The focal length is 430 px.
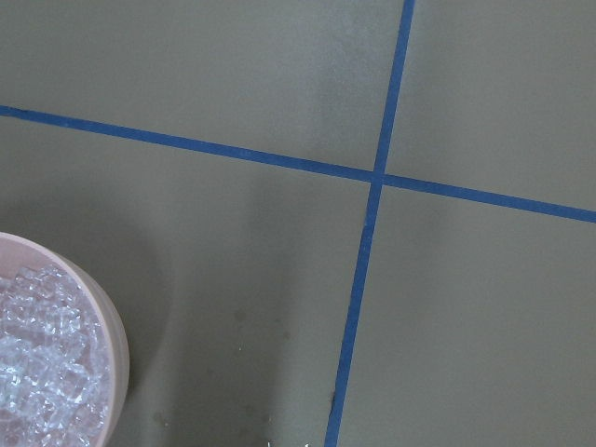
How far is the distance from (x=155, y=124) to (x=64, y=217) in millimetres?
116

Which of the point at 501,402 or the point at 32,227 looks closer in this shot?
the point at 501,402

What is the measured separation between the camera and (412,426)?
13.96 inches

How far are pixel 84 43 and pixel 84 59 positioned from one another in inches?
0.64

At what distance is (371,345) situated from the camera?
36.5cm

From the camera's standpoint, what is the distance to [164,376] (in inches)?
14.39

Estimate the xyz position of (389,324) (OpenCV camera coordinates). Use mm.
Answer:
(77, 87, 366)

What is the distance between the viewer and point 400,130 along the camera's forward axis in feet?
1.275

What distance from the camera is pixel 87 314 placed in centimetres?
33.5

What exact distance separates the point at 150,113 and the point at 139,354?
0.216 meters

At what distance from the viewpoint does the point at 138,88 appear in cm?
40.1

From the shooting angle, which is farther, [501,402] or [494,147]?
[494,147]

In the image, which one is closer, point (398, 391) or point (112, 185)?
point (398, 391)

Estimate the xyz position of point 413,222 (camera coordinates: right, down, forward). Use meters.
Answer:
(0.100, 0.000, 0.377)

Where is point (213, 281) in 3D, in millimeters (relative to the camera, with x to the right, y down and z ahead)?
(-74, 52, 375)

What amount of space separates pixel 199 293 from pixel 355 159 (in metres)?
0.181

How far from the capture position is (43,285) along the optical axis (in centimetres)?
34.2

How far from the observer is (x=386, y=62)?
398mm

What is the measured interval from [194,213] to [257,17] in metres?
0.195

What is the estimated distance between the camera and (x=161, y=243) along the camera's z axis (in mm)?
381

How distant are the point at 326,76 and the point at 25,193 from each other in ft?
0.965
